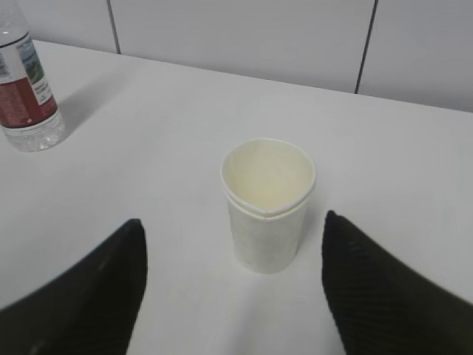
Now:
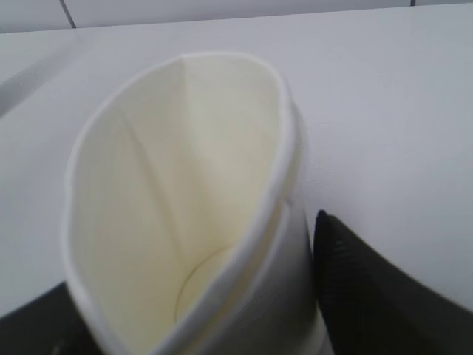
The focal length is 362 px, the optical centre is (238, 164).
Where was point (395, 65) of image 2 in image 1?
[338, 132]
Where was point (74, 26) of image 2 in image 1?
[119, 52]
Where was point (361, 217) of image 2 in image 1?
[310, 209]
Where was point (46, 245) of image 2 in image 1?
[146, 205]
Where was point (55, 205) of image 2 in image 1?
[145, 185]
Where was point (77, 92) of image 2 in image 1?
[138, 112]
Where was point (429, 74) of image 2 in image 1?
[355, 142]
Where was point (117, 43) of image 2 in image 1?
[159, 77]
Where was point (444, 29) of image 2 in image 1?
[369, 115]
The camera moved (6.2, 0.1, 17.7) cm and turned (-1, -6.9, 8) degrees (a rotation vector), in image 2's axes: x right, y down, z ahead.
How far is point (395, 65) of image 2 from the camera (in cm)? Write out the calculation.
Same point in image 1: (338, 132)
Lens distortion: small
Corrected for the turn = (338, 132) rotated by (1, 6.9, -8) degrees = (381, 107)
Parallax in y = 107 - 65 = 42 px
Pixels from centre = 107 - 164 = -57 px
Depth = (focal length * move down - pixels from centre * move ahead) / parallax = (362 * 0.1 - (-57) * 17.7) / 42 = (36.2 - (-1008.9)) / 42 = 1045.1 / 42 = 24.9 cm
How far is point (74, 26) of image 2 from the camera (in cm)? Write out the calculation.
Same point in image 1: (119, 52)
Lens distortion: small
Corrected for the turn = (119, 52) rotated by (1, 6.9, -8) degrees = (151, 63)
Parallax in x = 151 - 74 = 77 px
Pixels from centre = 151 - 238 = -87 px
Depth = (focal length * move right - pixels from centre * move ahead) / parallax = (362 * 6.2 - (-87) * 17.7) / 77 = (2244.4 - (-1539.9)) / 77 = 3784.3 / 77 = 49.1 cm
